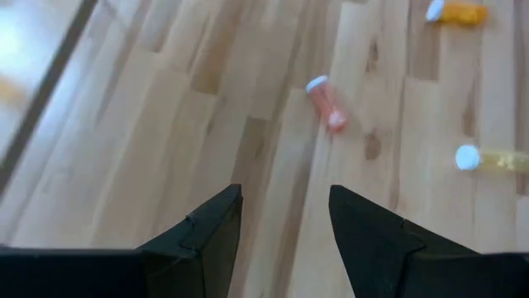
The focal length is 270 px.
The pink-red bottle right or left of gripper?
right
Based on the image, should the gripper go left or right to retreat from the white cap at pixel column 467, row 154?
left
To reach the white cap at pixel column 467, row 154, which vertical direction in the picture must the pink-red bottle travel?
down
